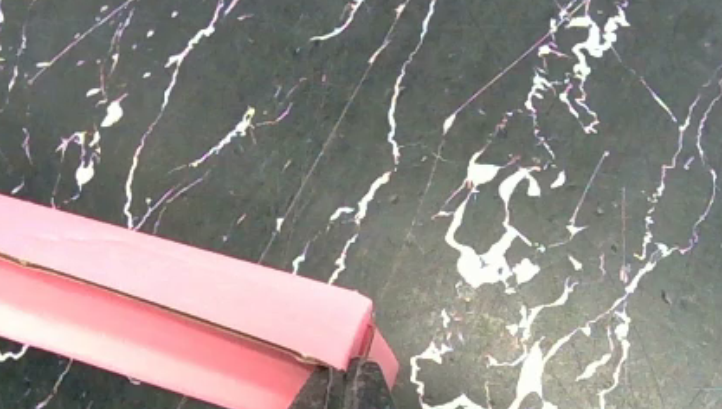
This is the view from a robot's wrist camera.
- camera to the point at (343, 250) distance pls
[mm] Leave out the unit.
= 238
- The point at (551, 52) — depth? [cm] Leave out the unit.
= 24.6
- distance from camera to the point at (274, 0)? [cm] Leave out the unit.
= 26.2
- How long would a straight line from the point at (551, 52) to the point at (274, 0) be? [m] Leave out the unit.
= 0.094
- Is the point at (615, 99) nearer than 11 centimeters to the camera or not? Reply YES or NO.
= NO.
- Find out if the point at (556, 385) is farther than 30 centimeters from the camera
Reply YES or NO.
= NO.
